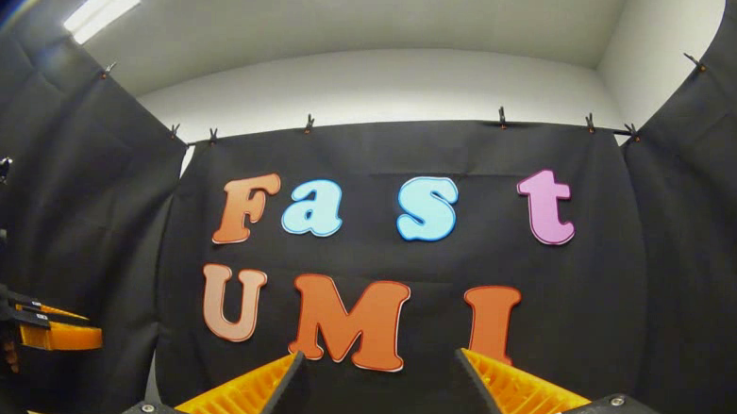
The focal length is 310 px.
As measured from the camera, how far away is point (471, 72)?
2575 millimetres

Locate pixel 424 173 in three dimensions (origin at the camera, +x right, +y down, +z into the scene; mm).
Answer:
(189, -129, 1017)

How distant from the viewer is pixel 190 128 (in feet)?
8.947

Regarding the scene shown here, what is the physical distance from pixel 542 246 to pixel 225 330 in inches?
42.21

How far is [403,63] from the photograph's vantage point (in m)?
2.731

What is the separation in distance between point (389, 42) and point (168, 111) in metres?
2.745

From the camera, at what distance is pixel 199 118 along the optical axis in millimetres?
2766

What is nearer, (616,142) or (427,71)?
(616,142)

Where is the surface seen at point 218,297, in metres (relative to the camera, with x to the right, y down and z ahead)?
(-0.539, 0.356, 0.940)

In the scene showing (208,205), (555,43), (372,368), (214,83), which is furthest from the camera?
(214,83)

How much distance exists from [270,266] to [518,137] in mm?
1055

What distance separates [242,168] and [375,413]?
3.886 ft

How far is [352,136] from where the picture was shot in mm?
1201

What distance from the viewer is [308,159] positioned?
46.41 inches

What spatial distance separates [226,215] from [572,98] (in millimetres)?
3064

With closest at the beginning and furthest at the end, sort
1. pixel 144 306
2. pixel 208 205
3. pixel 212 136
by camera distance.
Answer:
pixel 144 306, pixel 208 205, pixel 212 136

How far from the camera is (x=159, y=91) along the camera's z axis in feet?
10.511

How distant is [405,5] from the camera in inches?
87.36

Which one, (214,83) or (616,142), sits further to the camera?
(214,83)

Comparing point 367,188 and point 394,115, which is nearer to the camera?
point 367,188

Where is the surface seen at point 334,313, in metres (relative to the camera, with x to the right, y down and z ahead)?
(-0.101, 0.349, 0.825)

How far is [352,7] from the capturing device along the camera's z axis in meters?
2.261

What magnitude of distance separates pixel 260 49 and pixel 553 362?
369.6 cm
